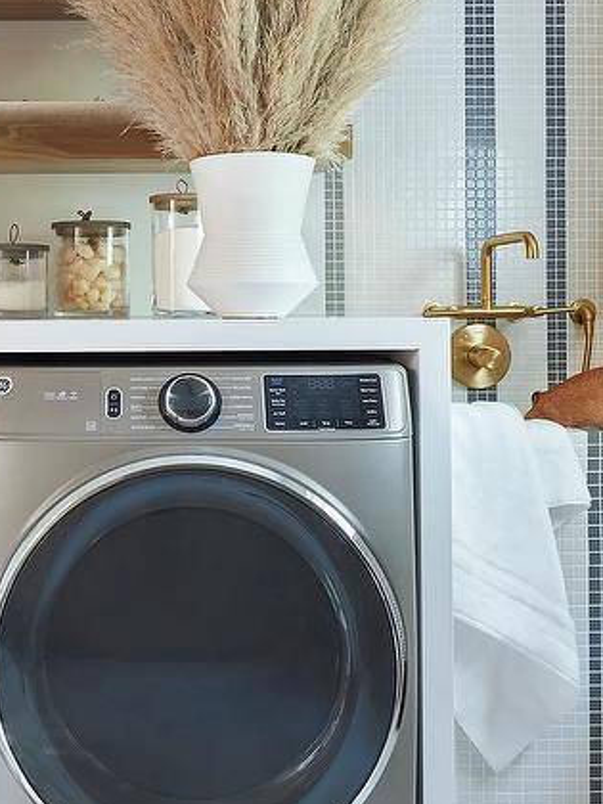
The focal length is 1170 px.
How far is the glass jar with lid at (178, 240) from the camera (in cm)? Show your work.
Edges: (181, 181), (190, 315)
True span ≈ 24.5 cm
Apparent span = √((190 − 181)² + (315 − 181)²) = 134 px
Distance = focal length × true span / apparent span = 1170 × 24.5 / 134 = 213.9 cm
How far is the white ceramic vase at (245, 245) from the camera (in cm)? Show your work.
Edges: (252, 151), (252, 319)
True span ≈ 25.2 cm
Apparent span = 319 − 151 = 168 px
Distance = focal length × true span / apparent span = 1170 × 25.2 / 168 = 175.5 cm
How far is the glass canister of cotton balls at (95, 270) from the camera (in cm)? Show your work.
Edges: (89, 211), (89, 317)
True span ≈ 19.5 cm
Apparent span = 317 − 211 = 106 px
Distance = focal length × true span / apparent span = 1170 × 19.5 / 106 = 215.2 cm
